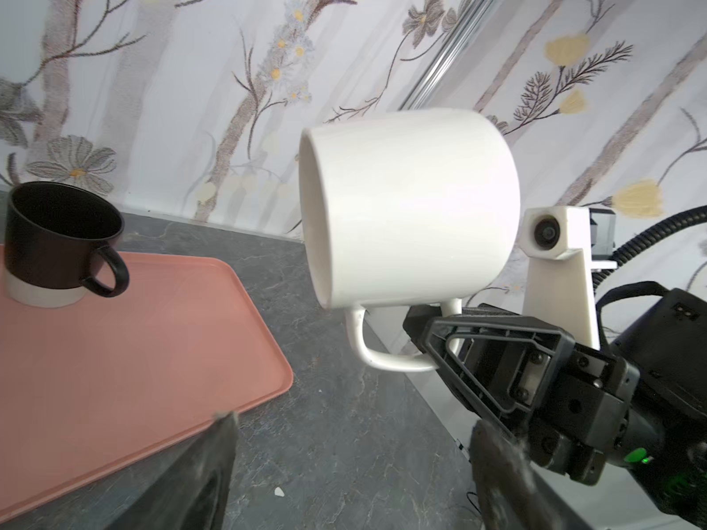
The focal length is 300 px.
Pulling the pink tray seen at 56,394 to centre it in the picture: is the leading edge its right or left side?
right
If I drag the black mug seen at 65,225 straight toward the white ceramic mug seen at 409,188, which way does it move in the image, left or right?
right
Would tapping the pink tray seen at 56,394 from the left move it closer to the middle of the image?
yes
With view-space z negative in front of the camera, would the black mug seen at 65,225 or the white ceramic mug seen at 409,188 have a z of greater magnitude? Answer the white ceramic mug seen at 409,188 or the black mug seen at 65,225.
the black mug
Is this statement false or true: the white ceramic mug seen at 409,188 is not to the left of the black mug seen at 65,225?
true
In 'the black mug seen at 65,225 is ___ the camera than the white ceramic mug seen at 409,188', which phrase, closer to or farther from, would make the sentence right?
farther from
